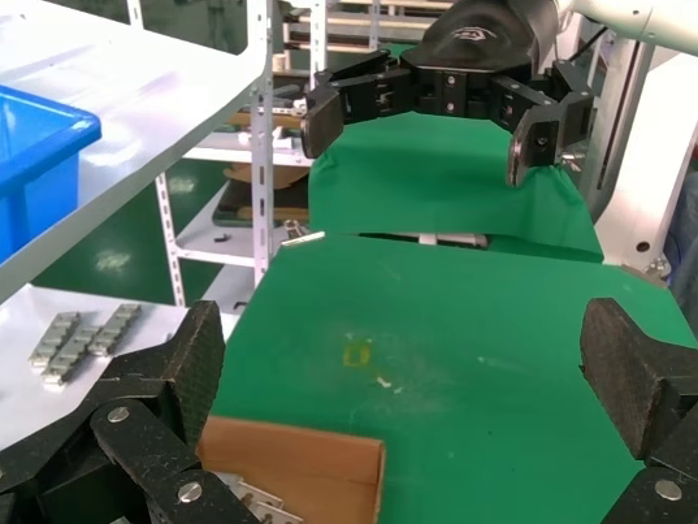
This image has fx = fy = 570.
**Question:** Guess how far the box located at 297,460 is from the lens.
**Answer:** 533mm

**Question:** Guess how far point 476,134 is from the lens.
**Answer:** 1499mm

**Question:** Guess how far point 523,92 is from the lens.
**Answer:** 297mm

